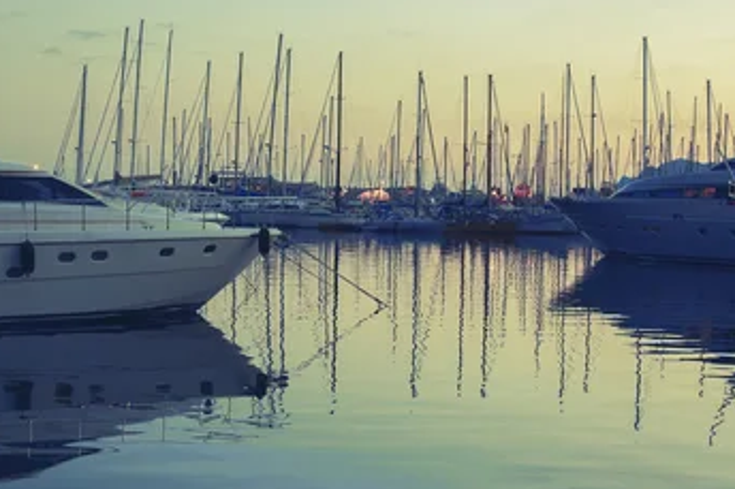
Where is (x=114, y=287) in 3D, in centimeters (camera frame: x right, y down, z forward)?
(-454, 76, 2562)

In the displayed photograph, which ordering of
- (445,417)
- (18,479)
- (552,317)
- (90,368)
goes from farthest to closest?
(552,317), (90,368), (445,417), (18,479)

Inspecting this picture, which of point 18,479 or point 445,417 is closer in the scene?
point 18,479

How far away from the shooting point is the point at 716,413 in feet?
57.6

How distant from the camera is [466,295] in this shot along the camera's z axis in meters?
38.3

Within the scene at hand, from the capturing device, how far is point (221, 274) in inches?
1071

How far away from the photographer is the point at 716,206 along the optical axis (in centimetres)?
5206

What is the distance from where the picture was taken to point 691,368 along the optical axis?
22.3 meters

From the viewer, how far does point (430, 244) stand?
77.3 metres

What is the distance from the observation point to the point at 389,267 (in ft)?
171

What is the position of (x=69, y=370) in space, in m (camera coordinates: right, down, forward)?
(-4.20, 1.77, 20.16)

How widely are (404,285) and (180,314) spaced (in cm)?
1597

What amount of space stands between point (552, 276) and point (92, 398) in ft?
105

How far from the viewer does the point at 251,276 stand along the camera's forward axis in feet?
151

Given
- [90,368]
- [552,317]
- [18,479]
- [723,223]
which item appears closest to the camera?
[18,479]

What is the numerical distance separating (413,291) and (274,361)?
1768 cm

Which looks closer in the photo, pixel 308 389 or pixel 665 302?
pixel 308 389

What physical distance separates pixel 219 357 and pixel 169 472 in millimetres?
9147

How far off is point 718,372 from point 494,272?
28500mm

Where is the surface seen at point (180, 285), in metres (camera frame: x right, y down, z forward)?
(-3.48, 0.75, 26.56)

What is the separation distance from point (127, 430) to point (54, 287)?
32.7 feet

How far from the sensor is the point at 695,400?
18.6 meters

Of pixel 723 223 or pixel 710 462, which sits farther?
pixel 723 223
